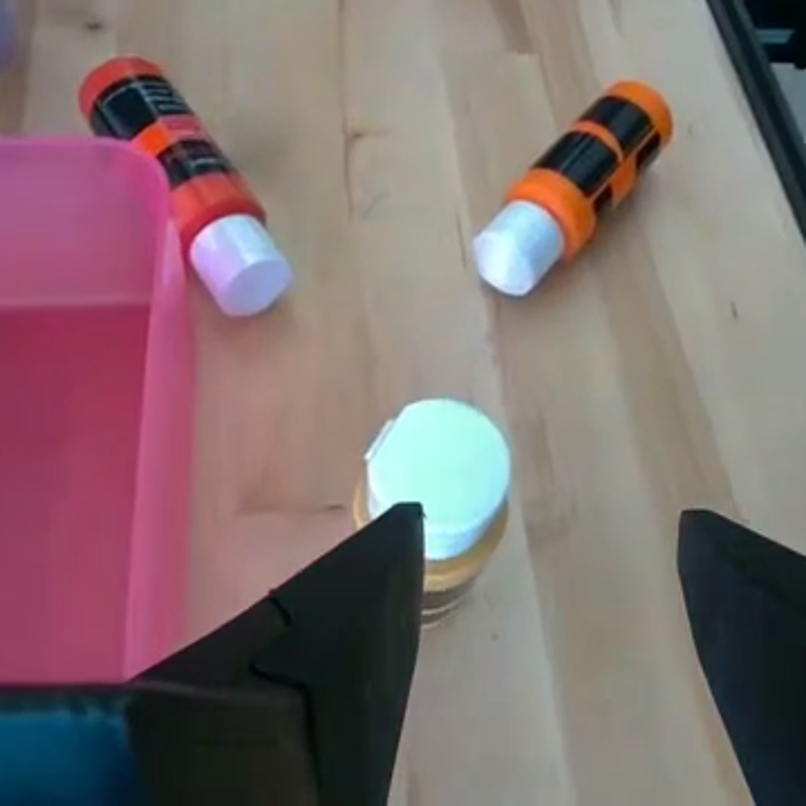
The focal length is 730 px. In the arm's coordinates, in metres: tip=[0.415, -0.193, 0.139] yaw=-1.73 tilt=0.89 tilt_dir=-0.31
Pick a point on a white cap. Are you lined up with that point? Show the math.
White cap: at (439, 455)
Where the gripper would land, going straight down: (451, 680)
Gap right in the image ≈ -0.016 m
Gap up in the image ≈ 0.022 m
Image right, in the arm's axes = (cos(yaw), sin(yaw)) = (cos(-1.73), sin(-1.73)) = (-0.159, -0.987)
Image up, in the arm's axes = (-sin(yaw), cos(yaw)) = (0.987, -0.159)
Move = gap right * image right + gap up * image up = -0.016 * (-0.159, -0.987) + 0.022 * (0.987, -0.159) = (0.024, 0.012) m
Target = tip + move = (0.415, -0.193) + (0.024, 0.012) = (0.439, -0.181) m
Distance to move = sqrt(0.024^2 + 0.012^2) = 0.027 m
Lined up (within 0.02 m)? 0.027 >= 0.02, so no
